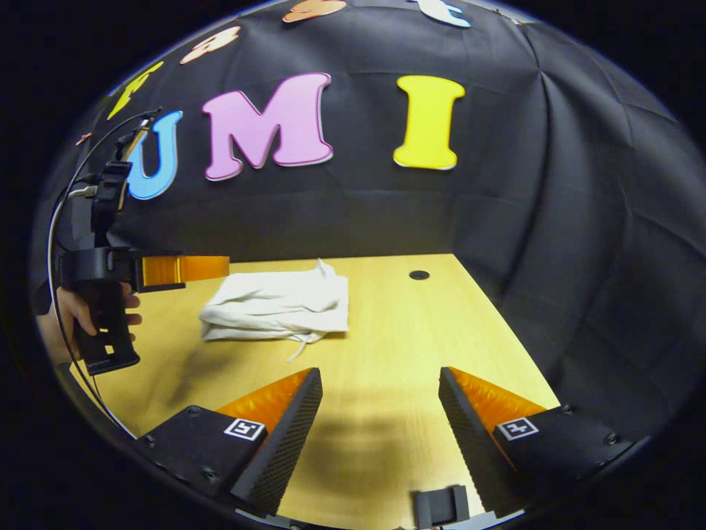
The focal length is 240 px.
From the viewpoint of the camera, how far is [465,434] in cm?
7.2

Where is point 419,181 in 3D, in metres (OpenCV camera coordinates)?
(0.170, -0.251, 0.564)

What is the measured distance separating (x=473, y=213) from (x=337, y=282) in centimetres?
44.6

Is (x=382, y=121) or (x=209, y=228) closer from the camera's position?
(x=382, y=121)

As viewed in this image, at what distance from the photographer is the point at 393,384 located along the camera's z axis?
30.6cm

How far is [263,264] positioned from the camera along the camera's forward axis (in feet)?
2.44

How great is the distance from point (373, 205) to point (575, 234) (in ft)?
1.87

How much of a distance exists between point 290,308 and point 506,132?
2.414 ft

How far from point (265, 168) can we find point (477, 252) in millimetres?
672

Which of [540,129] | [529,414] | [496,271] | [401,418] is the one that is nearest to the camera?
[529,414]

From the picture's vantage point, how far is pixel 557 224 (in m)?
0.44

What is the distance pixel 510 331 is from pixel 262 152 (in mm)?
740

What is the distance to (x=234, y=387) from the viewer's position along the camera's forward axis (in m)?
0.31

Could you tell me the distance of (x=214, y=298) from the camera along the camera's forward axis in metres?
0.46

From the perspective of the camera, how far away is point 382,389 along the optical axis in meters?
0.30

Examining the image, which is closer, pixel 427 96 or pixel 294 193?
pixel 427 96

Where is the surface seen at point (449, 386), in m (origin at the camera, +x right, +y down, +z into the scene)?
(0.054, 0.079, 0.110)

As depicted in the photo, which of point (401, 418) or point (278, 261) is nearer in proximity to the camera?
point (401, 418)

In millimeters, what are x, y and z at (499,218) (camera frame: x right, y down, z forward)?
(415, -156, 565)

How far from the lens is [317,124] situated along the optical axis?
0.47m

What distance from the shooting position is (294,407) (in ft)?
0.30

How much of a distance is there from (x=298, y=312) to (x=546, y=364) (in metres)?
0.82

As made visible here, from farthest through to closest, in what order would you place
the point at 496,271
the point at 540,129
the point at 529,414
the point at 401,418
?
the point at 496,271, the point at 540,129, the point at 401,418, the point at 529,414
